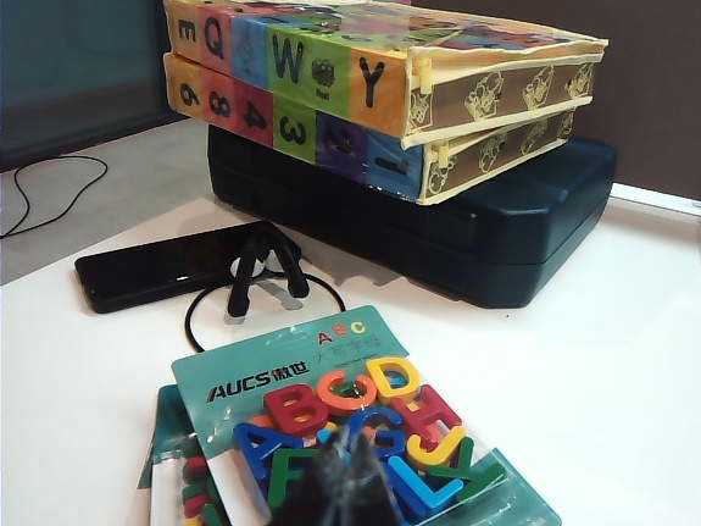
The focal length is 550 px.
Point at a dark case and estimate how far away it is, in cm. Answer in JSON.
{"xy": [462, 233], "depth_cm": 42.9}
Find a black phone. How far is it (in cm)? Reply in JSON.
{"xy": [159, 267], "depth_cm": 43.2}
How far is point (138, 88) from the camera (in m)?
2.493
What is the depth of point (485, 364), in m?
0.387
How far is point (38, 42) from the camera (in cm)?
206.2
